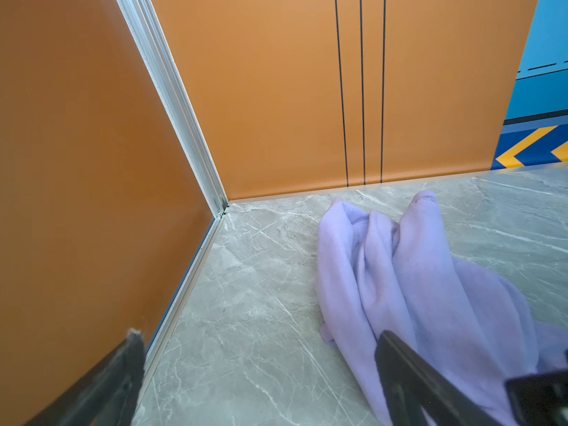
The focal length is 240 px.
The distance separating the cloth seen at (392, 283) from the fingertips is 0.209 m.
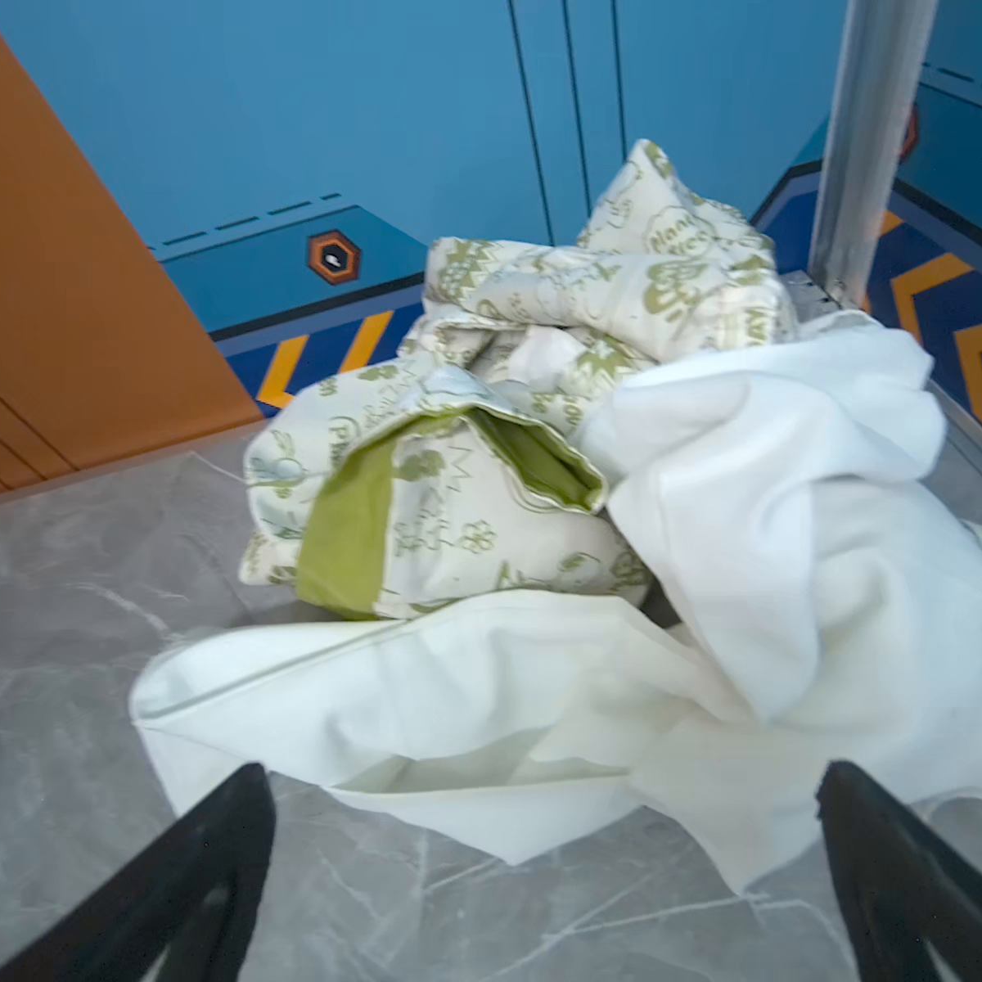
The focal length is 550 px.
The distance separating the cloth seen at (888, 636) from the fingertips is 0.141 m.
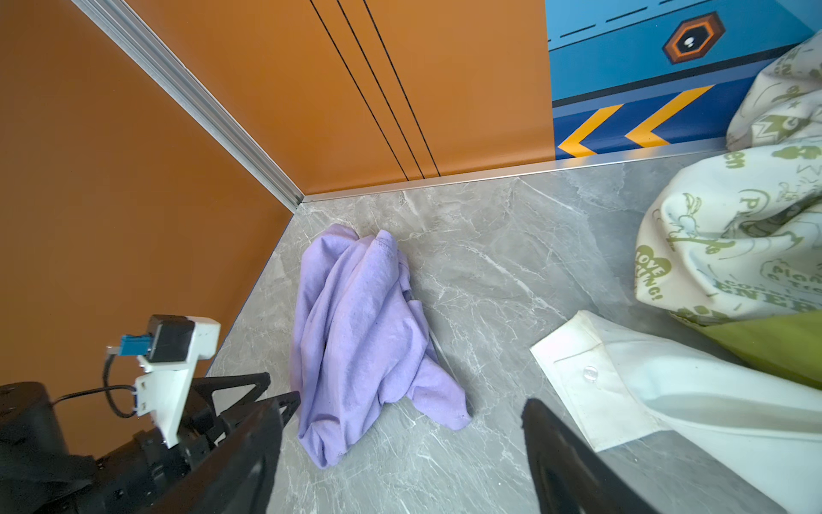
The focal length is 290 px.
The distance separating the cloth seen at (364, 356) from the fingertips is 0.258 m.
